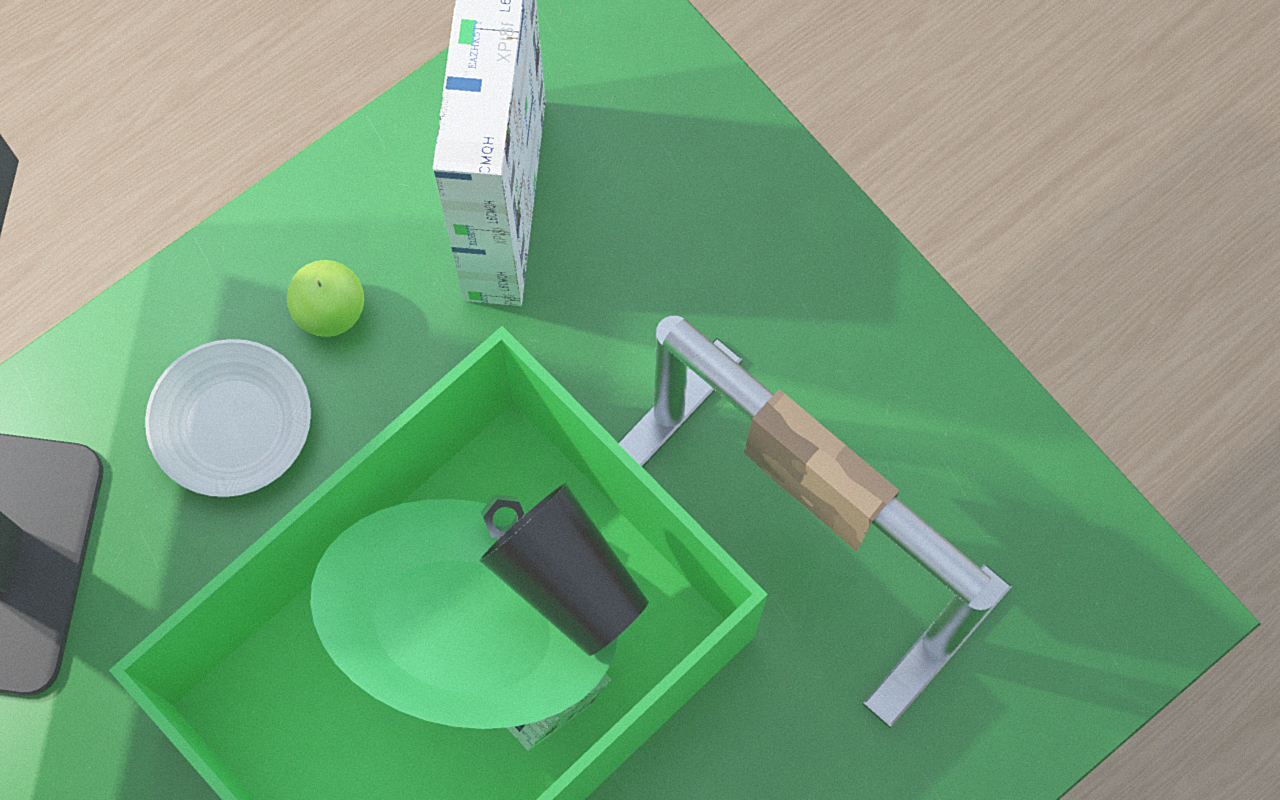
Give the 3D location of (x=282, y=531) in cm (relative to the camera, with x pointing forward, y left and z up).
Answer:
(151.5, 27.5, -10.1)

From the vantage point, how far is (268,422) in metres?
1.715

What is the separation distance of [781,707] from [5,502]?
684 mm

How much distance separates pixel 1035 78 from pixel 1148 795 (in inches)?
40.51

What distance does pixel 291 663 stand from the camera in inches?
65.03

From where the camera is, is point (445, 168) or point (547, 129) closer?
point (445, 168)

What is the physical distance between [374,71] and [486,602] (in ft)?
4.769

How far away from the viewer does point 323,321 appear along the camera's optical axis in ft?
5.567

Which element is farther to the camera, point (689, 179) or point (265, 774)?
point (689, 179)

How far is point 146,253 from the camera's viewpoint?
276.7 centimetres

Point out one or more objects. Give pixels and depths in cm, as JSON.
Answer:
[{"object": "box", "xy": [491, 145], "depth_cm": 149.1}]

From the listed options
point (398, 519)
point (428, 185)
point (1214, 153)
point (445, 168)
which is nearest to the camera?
point (445, 168)

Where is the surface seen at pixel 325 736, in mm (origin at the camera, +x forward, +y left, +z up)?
(1633, 261, -279)

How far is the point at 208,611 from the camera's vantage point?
5.005ft

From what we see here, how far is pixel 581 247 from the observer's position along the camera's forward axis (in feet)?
5.810

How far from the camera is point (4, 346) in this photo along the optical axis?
107.23 inches

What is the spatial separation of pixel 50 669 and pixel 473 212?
525 mm

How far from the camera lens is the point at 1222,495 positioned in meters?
2.666
